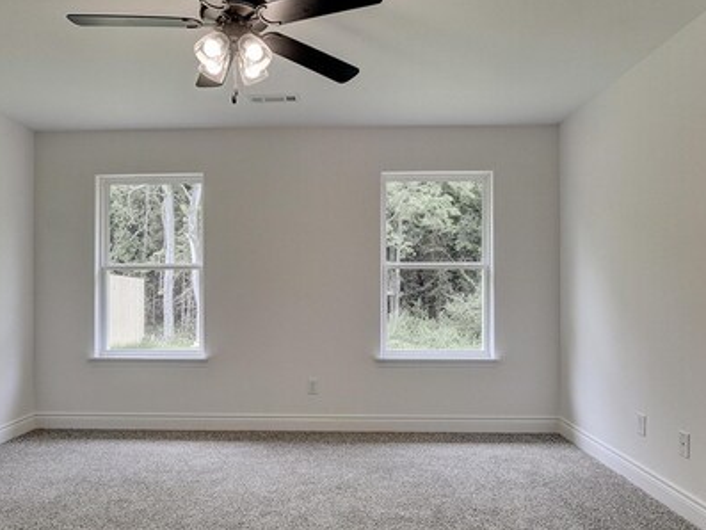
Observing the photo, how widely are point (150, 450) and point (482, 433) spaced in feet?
7.99

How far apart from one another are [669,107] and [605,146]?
70 centimetres

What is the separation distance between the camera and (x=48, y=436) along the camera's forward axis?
12.9 feet

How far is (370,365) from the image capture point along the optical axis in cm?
428

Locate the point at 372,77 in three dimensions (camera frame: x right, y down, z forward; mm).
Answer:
(104, -1101, 3344)

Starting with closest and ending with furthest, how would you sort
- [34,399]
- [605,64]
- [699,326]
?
[699,326] → [605,64] → [34,399]

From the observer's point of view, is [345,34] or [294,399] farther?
[294,399]

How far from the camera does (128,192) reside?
437cm

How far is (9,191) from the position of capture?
155 inches

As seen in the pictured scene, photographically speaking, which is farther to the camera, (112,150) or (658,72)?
(112,150)

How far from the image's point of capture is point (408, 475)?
325 cm

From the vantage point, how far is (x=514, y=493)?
3.01m

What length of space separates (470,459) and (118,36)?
317cm

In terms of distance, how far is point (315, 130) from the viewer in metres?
4.33

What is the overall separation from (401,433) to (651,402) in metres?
1.76

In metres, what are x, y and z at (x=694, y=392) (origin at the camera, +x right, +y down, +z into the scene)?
(1.58, 0.60, 2.72)

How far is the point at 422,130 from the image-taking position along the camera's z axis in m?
4.38

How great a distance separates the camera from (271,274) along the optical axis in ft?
14.0

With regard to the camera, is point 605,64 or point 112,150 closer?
point 605,64

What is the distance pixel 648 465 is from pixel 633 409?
0.31m

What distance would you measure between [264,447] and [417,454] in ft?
3.42

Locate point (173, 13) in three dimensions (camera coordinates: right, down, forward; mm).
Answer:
(-827, -1148, 2528)

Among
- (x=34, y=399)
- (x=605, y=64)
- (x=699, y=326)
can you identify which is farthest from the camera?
(x=34, y=399)
